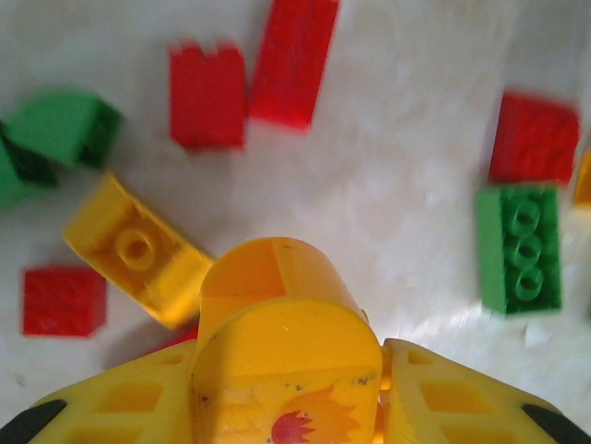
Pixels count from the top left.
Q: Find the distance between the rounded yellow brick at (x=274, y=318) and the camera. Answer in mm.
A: 72 mm
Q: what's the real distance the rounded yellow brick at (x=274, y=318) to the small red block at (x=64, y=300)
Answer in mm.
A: 142 mm
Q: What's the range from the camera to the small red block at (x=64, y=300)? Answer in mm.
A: 169 mm
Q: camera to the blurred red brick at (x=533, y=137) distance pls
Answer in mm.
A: 185 mm
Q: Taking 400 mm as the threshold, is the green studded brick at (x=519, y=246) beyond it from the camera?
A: no
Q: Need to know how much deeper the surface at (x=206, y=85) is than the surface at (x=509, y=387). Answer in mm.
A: 90 mm
